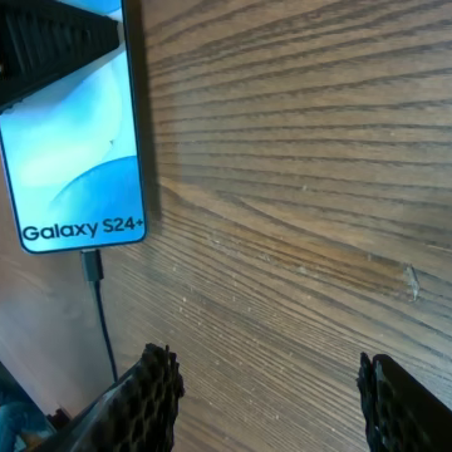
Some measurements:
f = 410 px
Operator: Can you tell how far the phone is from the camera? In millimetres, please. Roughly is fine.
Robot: 237 millimeters
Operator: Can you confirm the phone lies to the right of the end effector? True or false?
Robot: false
